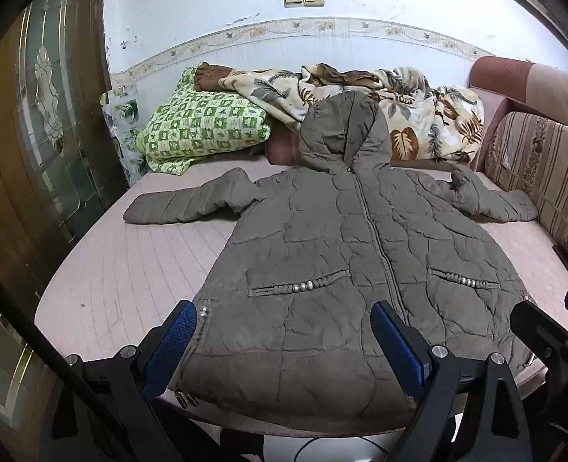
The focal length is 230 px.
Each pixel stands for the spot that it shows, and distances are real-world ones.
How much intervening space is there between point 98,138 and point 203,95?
0.653 meters

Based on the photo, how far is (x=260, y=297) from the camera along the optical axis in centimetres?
28.8

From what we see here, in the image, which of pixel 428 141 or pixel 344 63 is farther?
pixel 344 63

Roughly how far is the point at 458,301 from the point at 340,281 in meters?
0.172

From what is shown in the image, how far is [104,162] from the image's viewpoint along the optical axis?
88.4 centimetres

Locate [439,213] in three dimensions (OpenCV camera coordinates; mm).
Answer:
(322, -38, 402)

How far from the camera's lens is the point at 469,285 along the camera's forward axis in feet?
0.830

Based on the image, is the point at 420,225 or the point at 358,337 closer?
the point at 358,337

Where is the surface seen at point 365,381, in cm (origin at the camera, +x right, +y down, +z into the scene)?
(8.1, 14.9, 18.4)

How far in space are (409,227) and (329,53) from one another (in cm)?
84.8

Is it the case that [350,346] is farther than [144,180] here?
No

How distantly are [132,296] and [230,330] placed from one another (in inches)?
8.37

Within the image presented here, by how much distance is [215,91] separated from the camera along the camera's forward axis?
0.703m

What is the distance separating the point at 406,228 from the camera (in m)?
0.379

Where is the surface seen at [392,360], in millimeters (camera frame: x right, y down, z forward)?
(47, 55, 80)

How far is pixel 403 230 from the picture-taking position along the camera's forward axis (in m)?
0.376

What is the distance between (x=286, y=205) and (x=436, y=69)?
1.019m

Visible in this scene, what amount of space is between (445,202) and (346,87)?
53.5 cm

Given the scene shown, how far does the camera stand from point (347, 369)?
197 millimetres

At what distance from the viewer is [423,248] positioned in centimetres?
32.9

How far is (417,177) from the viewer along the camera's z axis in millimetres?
540

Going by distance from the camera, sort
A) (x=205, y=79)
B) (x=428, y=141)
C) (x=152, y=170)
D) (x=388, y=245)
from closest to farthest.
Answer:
(x=388, y=245) < (x=428, y=141) < (x=205, y=79) < (x=152, y=170)

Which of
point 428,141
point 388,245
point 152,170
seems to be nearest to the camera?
point 388,245
